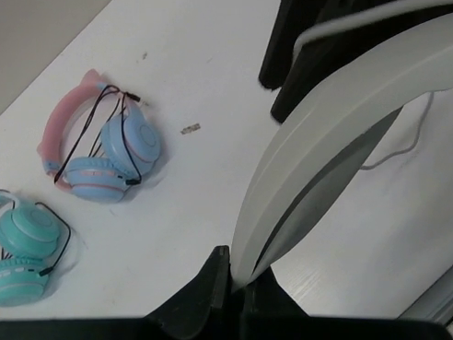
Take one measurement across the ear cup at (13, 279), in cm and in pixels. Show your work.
Physical size: about 6.7 cm
Opposite edges: (10, 259), (18, 304)
Apparent size = sqrt((18 - 10)^2 + (304 - 259)^2) = 46 px
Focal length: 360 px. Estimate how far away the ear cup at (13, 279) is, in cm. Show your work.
Depth = focal length * physical size / apparent size = 360 * 6.7 / 46 = 52.4 cm
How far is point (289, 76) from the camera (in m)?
0.173
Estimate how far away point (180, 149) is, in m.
0.544
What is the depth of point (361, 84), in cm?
8.7
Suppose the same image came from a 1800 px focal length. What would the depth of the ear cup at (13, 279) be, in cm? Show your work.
Depth = focal length * physical size / apparent size = 1800 * 6.7 / 46 = 262.2 cm
